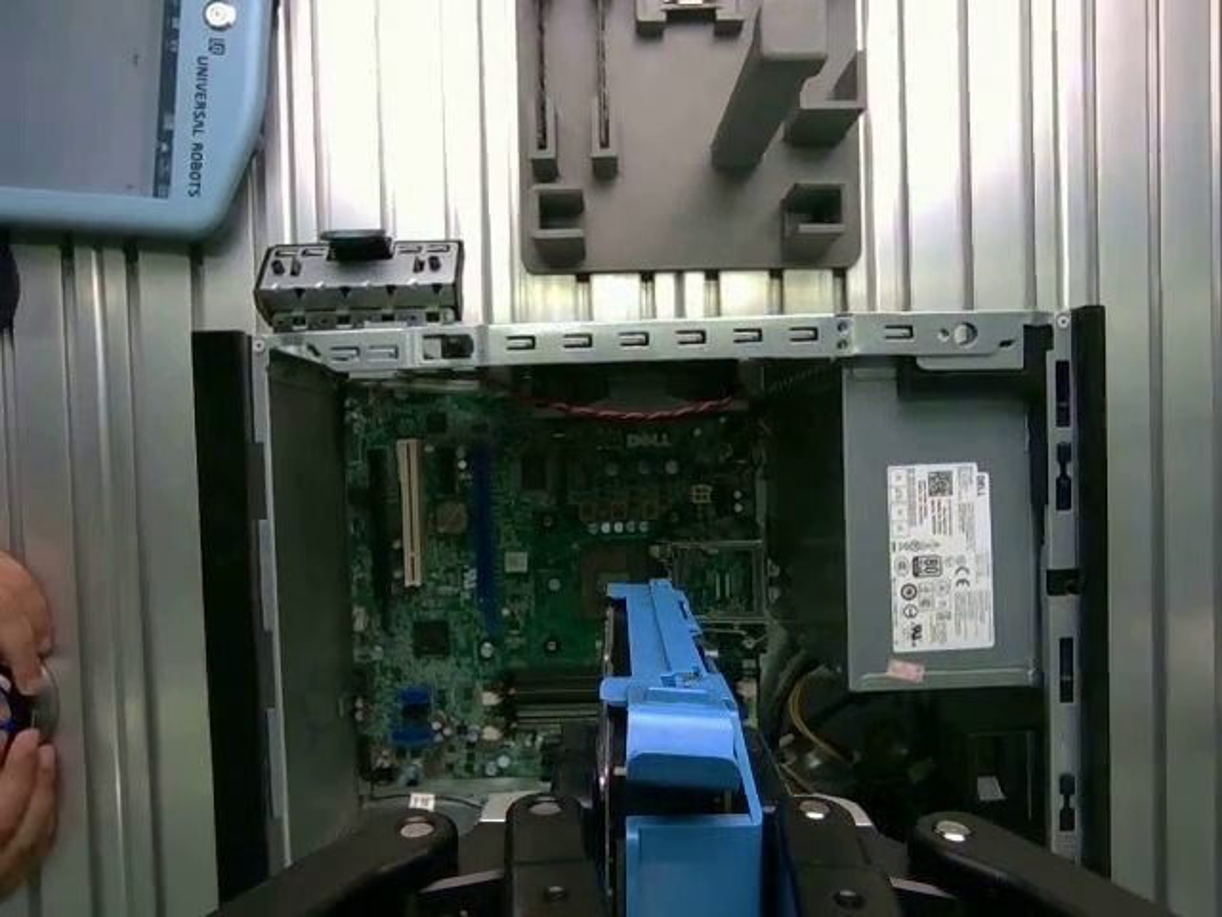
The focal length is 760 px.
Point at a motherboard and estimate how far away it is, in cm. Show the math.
Pixel: (499, 507)
Opposite edges: (352, 587), (766, 575)
Span in pixels = √((766 - 352)² + (587 - 575)²) = 414 px
Real span ≈ 24.6 cm
Distance = focal length · real span / span in pixels = 760 · 24.6 / 414 = 45.2 cm
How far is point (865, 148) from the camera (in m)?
0.47
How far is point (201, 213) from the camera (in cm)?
43.0
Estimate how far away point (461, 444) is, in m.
0.45
